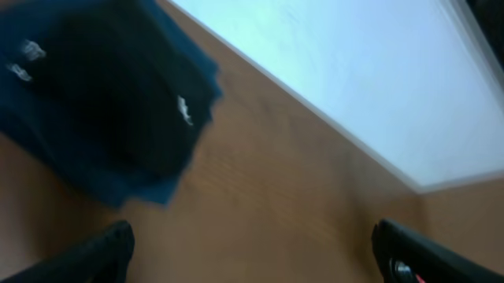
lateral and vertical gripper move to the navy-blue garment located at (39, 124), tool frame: 21 centimeters left, 2 centimeters down
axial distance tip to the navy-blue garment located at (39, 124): 16 centimeters
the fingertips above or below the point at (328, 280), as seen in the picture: above
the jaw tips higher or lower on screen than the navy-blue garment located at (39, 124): lower
